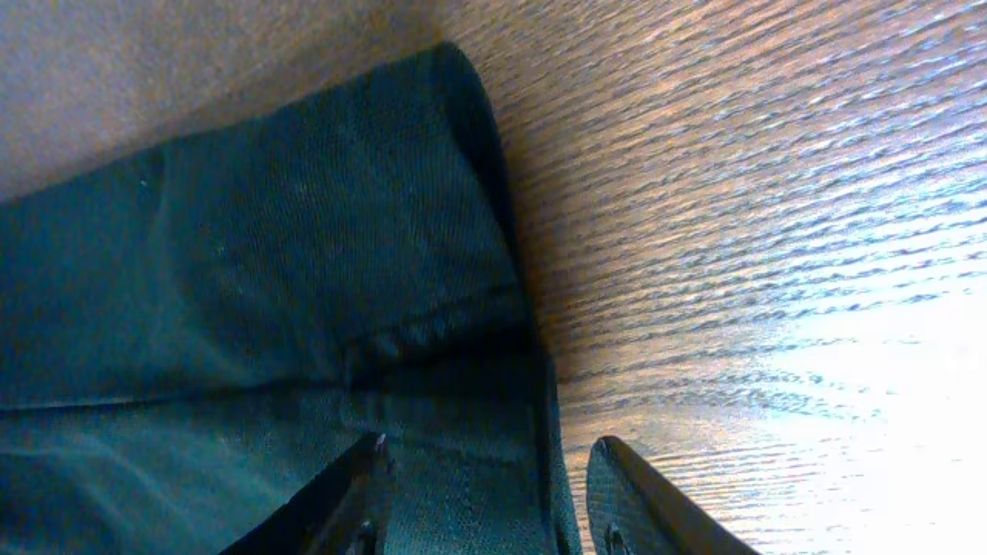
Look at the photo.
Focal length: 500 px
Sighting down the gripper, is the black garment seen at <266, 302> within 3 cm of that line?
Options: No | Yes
No
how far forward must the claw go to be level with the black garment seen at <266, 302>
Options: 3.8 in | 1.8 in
1.8 in
